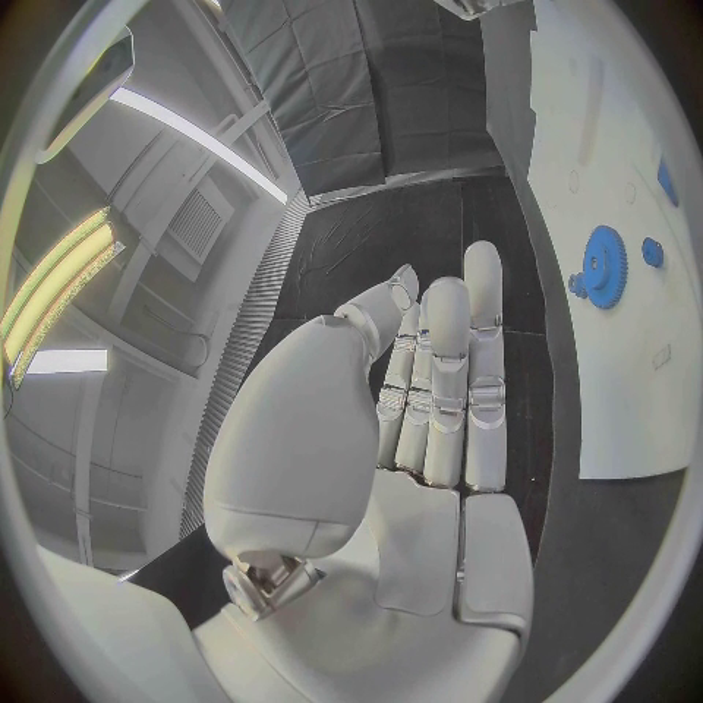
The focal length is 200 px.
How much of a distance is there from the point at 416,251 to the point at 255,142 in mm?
2592

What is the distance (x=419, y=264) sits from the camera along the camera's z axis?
2.621 feet

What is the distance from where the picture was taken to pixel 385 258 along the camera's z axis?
2.920 ft

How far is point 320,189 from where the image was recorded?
117.1 centimetres

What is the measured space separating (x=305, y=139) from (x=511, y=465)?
5.072ft

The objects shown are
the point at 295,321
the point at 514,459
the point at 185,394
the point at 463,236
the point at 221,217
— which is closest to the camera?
the point at 514,459

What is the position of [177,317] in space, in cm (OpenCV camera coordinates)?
(-167.1, -27.4, 144.5)

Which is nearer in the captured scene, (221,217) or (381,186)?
(381,186)

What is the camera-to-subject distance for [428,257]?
788mm

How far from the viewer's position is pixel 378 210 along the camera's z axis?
3.323ft

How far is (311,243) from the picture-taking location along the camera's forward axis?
1217 mm

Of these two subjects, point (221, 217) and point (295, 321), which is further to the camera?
point (221, 217)

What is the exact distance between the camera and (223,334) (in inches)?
61.94

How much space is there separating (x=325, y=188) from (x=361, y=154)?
336 mm

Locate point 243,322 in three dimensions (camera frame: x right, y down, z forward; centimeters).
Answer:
(-87.7, -19.3, 144.0)

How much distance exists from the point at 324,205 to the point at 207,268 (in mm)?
1333

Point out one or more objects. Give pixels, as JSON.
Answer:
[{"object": "blue gear", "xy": [604, 264]}]

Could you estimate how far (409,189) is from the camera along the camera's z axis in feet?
3.133
